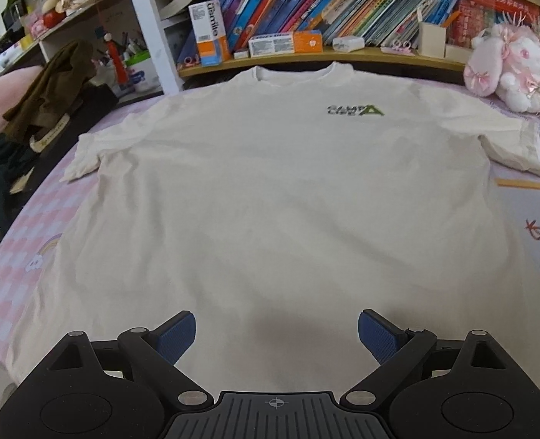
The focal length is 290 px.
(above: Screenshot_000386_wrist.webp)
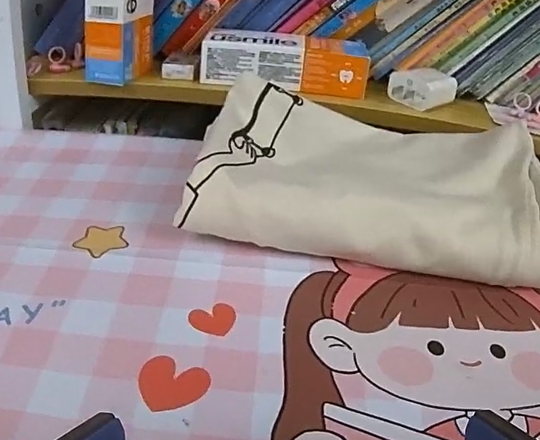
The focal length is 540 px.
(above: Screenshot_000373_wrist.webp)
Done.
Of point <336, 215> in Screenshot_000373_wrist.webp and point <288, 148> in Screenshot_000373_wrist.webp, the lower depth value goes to point <336, 215> in Screenshot_000373_wrist.webp.
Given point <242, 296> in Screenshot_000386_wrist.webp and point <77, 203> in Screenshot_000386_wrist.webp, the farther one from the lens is point <77, 203> in Screenshot_000386_wrist.webp.
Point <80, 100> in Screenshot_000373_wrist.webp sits 529 millimetres from the camera.
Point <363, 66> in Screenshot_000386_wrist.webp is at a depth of 499 millimetres.
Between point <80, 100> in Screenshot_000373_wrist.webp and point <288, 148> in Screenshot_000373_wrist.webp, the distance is 271 millimetres.
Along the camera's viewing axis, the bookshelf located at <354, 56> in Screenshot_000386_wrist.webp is 478 millimetres out.
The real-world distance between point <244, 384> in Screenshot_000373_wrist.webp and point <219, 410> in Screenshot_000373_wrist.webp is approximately 20 millimetres.
